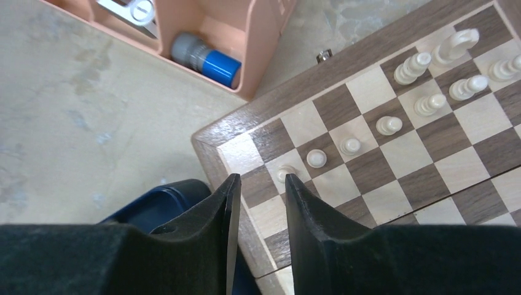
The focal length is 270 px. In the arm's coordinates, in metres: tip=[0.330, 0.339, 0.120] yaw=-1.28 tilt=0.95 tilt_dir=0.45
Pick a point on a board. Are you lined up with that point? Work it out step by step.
Board: at (433, 174)
Going straight down, the gripper lands at: (283, 172)
Gap right in the image: about 0.119 m
Gap up in the image: about 0.000 m
Image right, in the arm's axes = (cos(yaw), sin(yaw)) = (cos(-1.28), sin(-1.28)) = (0.287, -0.958)
Image up, in the arm's axes = (-sin(yaw), cos(yaw)) = (0.958, 0.287)
Move = gap right * image right + gap up * image up = 0.119 * (0.287, -0.958) + 0.000 * (0.958, 0.287) = (0.034, -0.114) m
New position = tip + move = (0.330, 0.339) + (0.034, -0.114) = (0.364, 0.225) m
Length of the move = sqrt(0.034^2 + (-0.114)^2) = 0.119 m
Lined up (within 0.02 m)? 0.119 >= 0.02, so no
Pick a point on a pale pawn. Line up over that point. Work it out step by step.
Pale pawn: at (466, 87)
Going straight down, the gripper lands at: (283, 172)
Gap right in the image: about 0.134 m
Gap up in the image: about 0.063 m
Image right, in the arm's axes = (cos(yaw), sin(yaw)) = (cos(-1.28), sin(-1.28)) = (0.287, -0.958)
Image up, in the arm's axes = (-sin(yaw), cos(yaw)) = (0.958, 0.287)
Move = gap right * image right + gap up * image up = 0.134 * (0.287, -0.958) + 0.063 * (0.958, 0.287) = (0.099, -0.110) m
New position = tip + move = (0.330, 0.339) + (0.099, -0.110) = (0.429, 0.229) m
Length of the move = sqrt(0.099^2 + (-0.110)^2) = 0.148 m
Lined up before moving (within 0.02 m)? 0.148 >= 0.02, so no
